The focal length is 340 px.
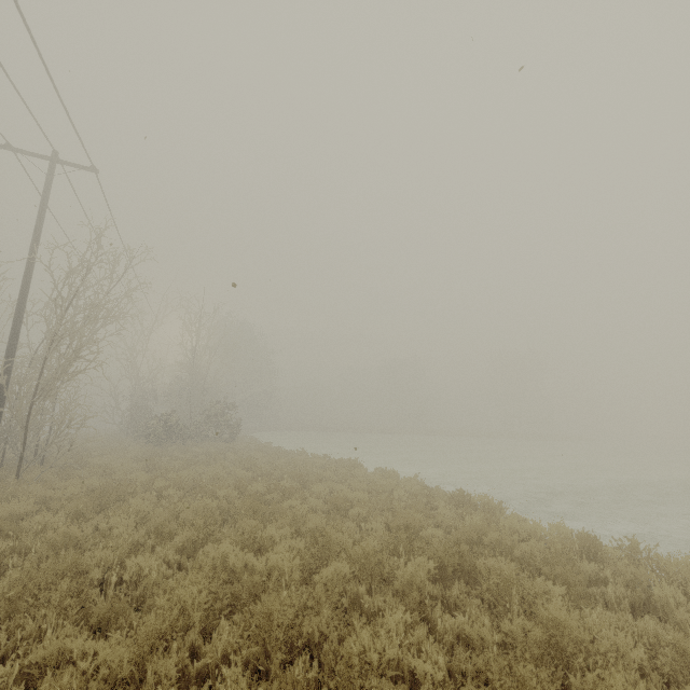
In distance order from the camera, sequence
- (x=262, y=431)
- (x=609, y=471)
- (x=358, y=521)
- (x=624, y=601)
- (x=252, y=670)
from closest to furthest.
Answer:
1. (x=252, y=670)
2. (x=624, y=601)
3. (x=358, y=521)
4. (x=609, y=471)
5. (x=262, y=431)

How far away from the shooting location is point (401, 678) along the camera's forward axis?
356 centimetres

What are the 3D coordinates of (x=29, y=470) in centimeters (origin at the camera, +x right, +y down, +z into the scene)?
(-1099, 438, 1202)

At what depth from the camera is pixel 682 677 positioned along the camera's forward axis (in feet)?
11.5

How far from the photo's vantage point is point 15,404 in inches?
528

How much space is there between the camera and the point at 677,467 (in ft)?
83.8

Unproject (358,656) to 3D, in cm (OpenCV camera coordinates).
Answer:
(14, 322, 357)

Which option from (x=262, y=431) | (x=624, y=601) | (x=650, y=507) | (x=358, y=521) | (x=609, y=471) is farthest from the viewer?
(x=262, y=431)

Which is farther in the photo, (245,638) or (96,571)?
(96,571)

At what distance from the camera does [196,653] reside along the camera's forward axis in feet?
12.5

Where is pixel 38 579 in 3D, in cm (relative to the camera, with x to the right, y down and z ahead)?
(-384, 294, 432)

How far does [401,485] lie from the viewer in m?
11.9

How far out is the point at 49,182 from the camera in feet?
43.1

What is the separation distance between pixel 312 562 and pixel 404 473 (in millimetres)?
13284

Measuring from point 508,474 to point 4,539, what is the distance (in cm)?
1984

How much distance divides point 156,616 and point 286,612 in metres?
1.61

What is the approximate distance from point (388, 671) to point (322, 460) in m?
13.3

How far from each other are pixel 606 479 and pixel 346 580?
18.9 m

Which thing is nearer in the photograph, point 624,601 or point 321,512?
point 624,601

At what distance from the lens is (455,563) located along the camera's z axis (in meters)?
5.43

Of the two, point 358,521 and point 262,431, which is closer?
point 358,521

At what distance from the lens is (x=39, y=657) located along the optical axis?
3.35m

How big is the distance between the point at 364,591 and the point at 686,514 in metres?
12.8
